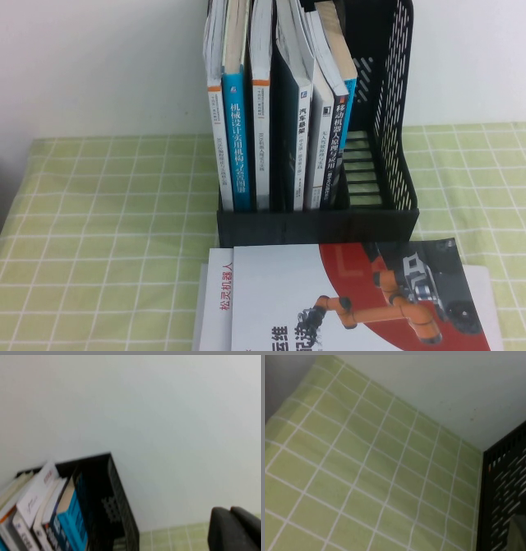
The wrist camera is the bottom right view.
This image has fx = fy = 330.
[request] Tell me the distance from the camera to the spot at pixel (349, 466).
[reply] That's 0.445 m.
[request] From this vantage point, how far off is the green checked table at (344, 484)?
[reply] 0.424 m.
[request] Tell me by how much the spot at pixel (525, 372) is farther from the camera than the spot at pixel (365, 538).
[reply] Estimated 0.098 m.
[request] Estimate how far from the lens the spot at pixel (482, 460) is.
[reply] 0.608 m.
